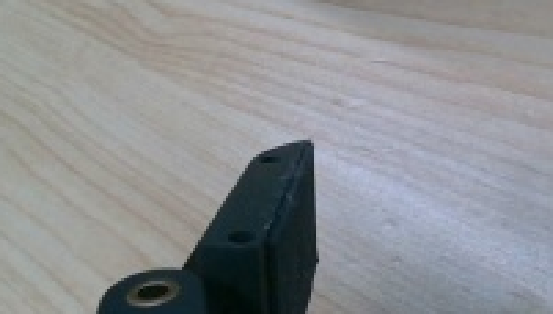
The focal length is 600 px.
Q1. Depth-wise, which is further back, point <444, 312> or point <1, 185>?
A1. point <1, 185>

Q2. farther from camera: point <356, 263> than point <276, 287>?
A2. yes

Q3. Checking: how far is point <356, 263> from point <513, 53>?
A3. roughly 6.9 centimetres

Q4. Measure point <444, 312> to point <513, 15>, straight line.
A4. roughly 8.5 centimetres

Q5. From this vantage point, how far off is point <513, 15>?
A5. roughly 15.4 centimetres

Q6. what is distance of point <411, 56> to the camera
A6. roughly 15.5 centimetres

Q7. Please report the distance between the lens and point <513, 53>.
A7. roughly 14.7 centimetres

